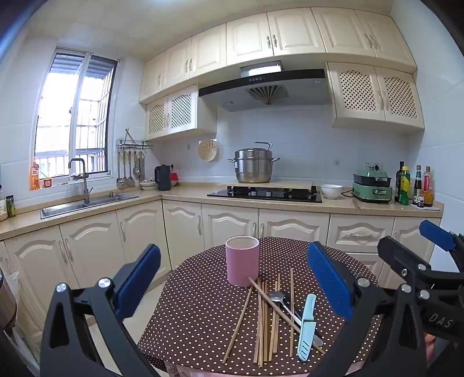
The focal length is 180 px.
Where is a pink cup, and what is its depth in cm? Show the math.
Location: (248, 266)
Edges: (226, 261), (259, 261)
Size in pixels = 259 − 226 = 33 px
True size ≈ 8.2 cm
Distance from the camera = focal length × true size ÷ size in pixels = 180 × 8.2 ÷ 33 = 44.7 cm
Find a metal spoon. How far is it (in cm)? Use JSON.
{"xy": [119, 182], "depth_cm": 160.0}
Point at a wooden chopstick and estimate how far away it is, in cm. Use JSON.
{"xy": [242, 314], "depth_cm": 31.2}
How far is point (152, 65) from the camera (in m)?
1.52
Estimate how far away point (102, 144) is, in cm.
150.9
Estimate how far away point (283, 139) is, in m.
1.46
